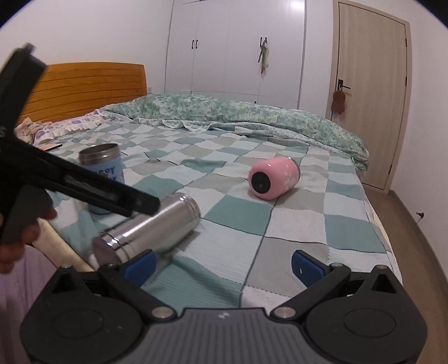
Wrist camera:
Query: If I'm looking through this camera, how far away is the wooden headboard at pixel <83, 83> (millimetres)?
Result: 1306 millimetres
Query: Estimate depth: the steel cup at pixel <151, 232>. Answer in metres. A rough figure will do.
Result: 0.23 metres
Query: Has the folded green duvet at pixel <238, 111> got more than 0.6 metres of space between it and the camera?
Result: yes
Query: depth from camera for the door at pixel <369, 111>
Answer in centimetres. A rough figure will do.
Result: 159 centimetres
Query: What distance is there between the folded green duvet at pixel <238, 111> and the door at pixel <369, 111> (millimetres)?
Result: 1553 millimetres
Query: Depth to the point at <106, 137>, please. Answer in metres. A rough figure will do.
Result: 0.89 metres
